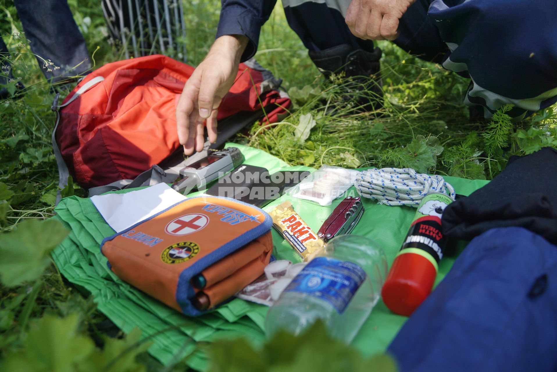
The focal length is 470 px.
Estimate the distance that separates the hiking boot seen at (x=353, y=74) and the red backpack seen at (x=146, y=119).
About 18.0 inches

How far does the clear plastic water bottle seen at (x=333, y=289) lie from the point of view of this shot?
About 18.5 inches

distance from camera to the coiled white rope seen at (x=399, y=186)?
About 26.5 inches

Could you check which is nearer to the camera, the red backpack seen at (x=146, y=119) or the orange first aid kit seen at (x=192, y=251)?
The orange first aid kit

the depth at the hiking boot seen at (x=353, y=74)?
About 40.5 inches

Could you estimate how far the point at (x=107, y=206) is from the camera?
About 27.1 inches

